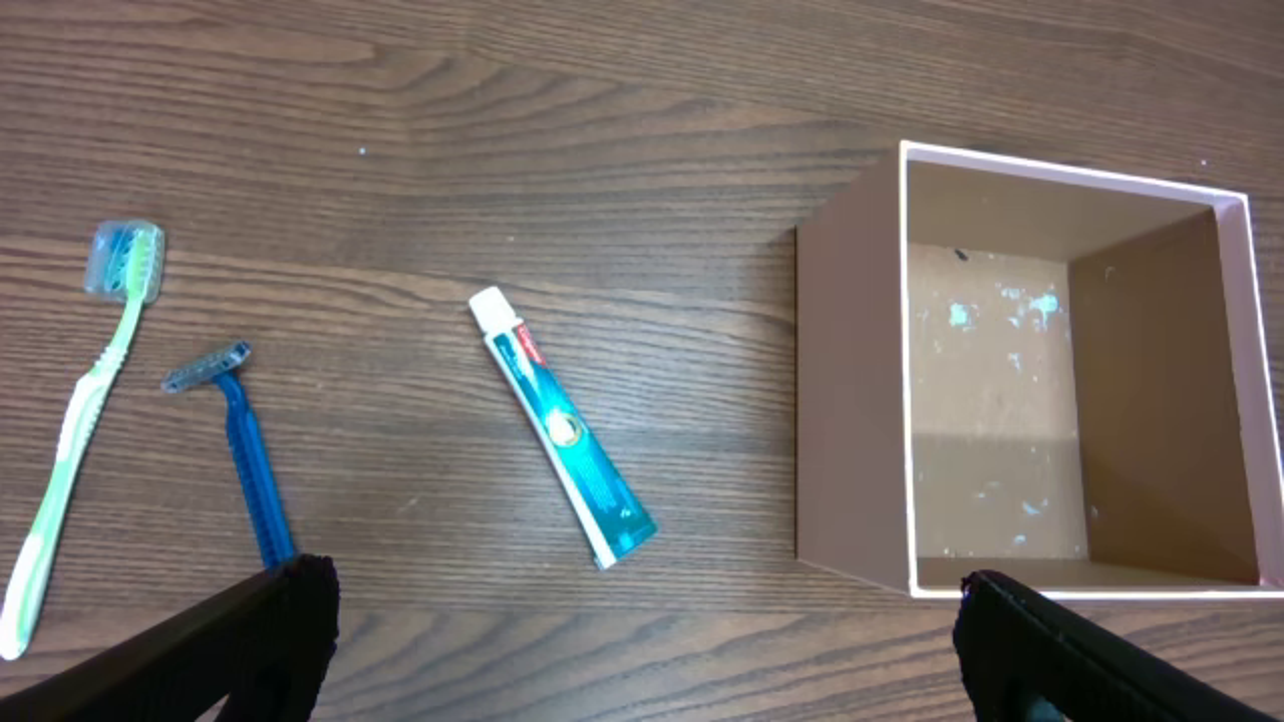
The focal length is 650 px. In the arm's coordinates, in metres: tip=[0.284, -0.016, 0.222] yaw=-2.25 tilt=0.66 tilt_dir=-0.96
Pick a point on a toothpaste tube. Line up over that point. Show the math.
Toothpaste tube: pixel (616, 522)
Where the gripper would land: (540, 513)
Gap right in the image ≈ 0.037 m
Gap up in the image ≈ -0.004 m
Image right, in the arm's axes = (cos(yaw), sin(yaw)) = (cos(-2.25), sin(-2.25)) = (-0.628, -0.778)
Image up, in the arm's axes = (-sin(yaw), cos(yaw)) = (0.778, -0.628)
Move = gap right × image right + gap up × image up = 0.037 × (-0.628, -0.778) + (-0.004) × (0.778, -0.628) = (-0.026, -0.026) m
Target = tip + move = (0.284, -0.016) + (-0.026, -0.026) = (0.258, -0.042) m
Distance to move = √((-0.026)² + (-0.026)²) = 0.037 m
Already lined up (within 0.02 m)? 0.037 ≥ 0.02, so no
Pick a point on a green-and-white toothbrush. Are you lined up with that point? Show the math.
Green-and-white toothbrush: pixel (127, 257)
Where the gripper would land: (540, 513)
Gap right in the image ≈ -0.184 m
Gap up in the image ≈ 0.110 m
Image right, in the arm's axes = (cos(yaw), sin(yaw)) = (cos(-2.25), sin(-2.25)) = (-0.628, -0.778)
Image up, in the arm's axes = (-sin(yaw), cos(yaw)) = (0.778, -0.628)
Move = gap right × image right + gap up × image up = -0.184 × (-0.628, -0.778) + 0.110 × (0.778, -0.628) = (0.201, 0.074) m
Target = tip + move = (0.284, -0.016) + (0.201, 0.074) = (0.485, 0.058) m
Distance to move = √(0.201² + 0.074²) = 0.214 m
Lined up (within 0.02 m)? 0.214 ≥ 0.02, so no
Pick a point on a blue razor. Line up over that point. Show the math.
Blue razor: pixel (211, 368)
Where the gripper would land: (540, 513)
Gap right in the image ≈ -0.144 m
Gap up in the image ≈ 0.062 m
Image right, in the arm's axes = (cos(yaw), sin(yaw)) = (cos(-2.25), sin(-2.25)) = (-0.628, -0.778)
Image up, in the arm's axes = (-sin(yaw), cos(yaw)) = (0.778, -0.628)
Move = gap right × image right + gap up × image up = -0.144 × (-0.628, -0.778) + 0.062 × (0.778, -0.628) = (0.139, 0.073) m
Target = tip + move = (0.284, -0.016) + (0.139, 0.073) = (0.423, 0.057) m
Distance to move = √(0.139² + 0.073²) = 0.157 m
Already lined up (within 0.02 m)? 0.157 ≥ 0.02, so no
